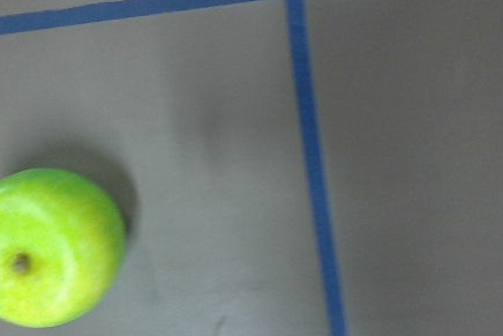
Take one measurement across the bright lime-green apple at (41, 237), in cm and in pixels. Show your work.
Actual size ≈ 7.9 cm
Opposite edges: (8, 321), (68, 172)
Size in the image = √((68 - 8)² + (321 - 172)²) = 161 px
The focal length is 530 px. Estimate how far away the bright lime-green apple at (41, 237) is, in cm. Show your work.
Depth = focal length · actual size / size in the image = 530 · 7.9 / 161 = 26.0 cm
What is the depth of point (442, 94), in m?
0.260
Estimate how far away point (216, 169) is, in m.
0.272
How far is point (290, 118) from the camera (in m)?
0.267
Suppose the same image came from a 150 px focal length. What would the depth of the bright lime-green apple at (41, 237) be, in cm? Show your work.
Depth = focal length · actual size / size in the image = 150 · 7.9 / 161 = 7.4 cm
